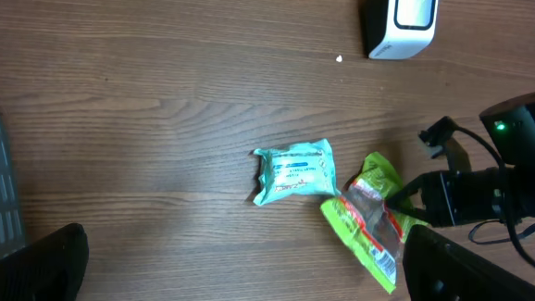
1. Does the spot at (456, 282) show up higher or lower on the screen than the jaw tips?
The spot at (456, 282) is lower in the shot.
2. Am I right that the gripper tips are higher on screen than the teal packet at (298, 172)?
No.
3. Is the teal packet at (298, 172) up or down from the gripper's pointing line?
The gripper should go down.
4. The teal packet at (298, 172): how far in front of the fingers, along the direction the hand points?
260 mm along the approach axis.
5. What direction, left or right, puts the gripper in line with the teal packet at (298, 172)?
Going by the photo, right.
